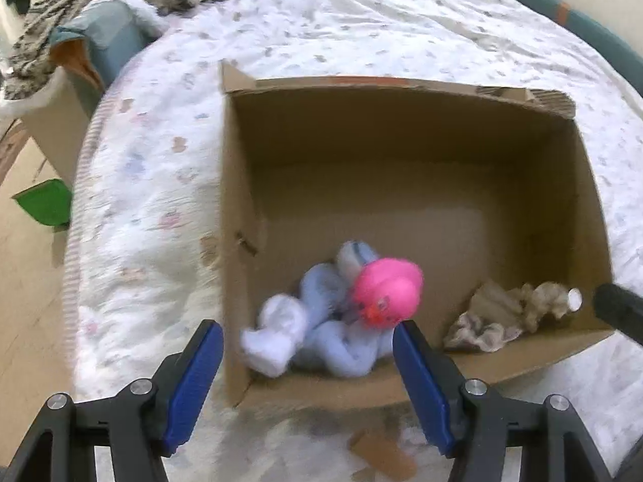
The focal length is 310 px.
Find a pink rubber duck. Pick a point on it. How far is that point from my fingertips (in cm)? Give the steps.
Where the fingertips would meet: at (307, 322), depth ≈ 13.1 cm
Pink rubber duck: at (388, 292), depth ≈ 16.9 cm
Ahead = object depth - fingertip depth = 16.9 - 13.1 = 3.8 cm
Right of the fingertips ≈ 4.5 cm
Down from the fingertips ≈ -0.6 cm
Straight-line distance = √(ahead² + right² + down²) = √(3.8² + 4.5² + (-0.6)²) = 5.9 cm
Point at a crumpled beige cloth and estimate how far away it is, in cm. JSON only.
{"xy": [499, 313], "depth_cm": 21.8}
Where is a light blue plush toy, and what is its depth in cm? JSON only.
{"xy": [332, 333], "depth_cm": 19.5}
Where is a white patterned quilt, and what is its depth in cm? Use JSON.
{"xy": [413, 24], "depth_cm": 62.0}
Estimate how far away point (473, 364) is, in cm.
18.1
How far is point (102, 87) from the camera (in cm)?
35.1
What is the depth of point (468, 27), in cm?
60.9
